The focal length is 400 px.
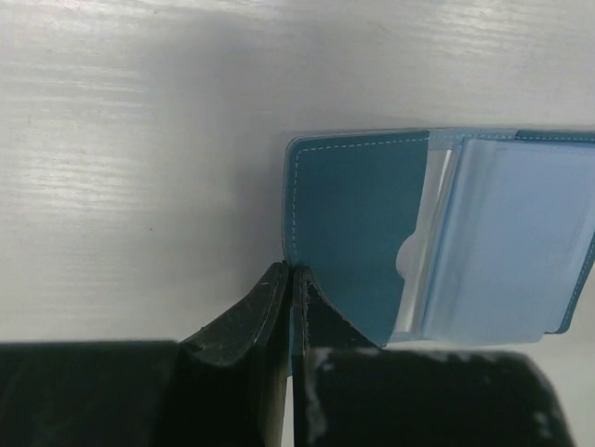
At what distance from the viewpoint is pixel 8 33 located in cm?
11.7

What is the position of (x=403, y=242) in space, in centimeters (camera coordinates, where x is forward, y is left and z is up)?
(17.1, -4.6, -0.8)

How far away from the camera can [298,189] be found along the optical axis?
147 mm

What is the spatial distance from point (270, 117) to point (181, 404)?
116mm

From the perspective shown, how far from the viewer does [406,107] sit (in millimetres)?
151

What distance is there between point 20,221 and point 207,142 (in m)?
0.068

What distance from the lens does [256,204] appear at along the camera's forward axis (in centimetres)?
15.3

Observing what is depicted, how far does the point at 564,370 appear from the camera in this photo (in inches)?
9.33

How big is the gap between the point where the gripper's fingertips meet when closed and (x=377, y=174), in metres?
0.049

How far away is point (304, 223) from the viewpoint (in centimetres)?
15.3

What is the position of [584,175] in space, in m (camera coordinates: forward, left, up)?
(0.172, -0.126, 0.021)

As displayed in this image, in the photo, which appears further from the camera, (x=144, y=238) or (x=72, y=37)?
(x=144, y=238)

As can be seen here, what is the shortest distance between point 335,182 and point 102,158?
8.1 cm

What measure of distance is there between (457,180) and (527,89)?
0.044 m

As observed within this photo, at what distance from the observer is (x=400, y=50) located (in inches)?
5.60

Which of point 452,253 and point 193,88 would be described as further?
point 452,253

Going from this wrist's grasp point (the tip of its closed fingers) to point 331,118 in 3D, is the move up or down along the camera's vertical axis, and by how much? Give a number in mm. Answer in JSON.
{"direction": "up", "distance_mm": 56}

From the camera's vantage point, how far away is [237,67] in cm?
13.3

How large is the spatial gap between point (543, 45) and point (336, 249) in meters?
0.113

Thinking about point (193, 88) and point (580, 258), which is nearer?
point (193, 88)

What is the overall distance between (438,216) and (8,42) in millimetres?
161

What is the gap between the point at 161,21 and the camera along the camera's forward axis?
0.124 meters

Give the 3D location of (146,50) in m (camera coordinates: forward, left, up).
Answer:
(0.126, 0.047, 0.053)

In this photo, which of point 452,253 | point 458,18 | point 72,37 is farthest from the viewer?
point 452,253

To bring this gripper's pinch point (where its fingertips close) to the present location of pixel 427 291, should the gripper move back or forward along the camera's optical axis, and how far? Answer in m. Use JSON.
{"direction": "forward", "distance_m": 0.039}

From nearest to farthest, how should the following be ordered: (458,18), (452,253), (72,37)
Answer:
(72,37) < (458,18) < (452,253)

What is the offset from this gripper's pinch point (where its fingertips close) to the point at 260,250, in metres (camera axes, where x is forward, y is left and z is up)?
(0.012, 0.014, 0.007)
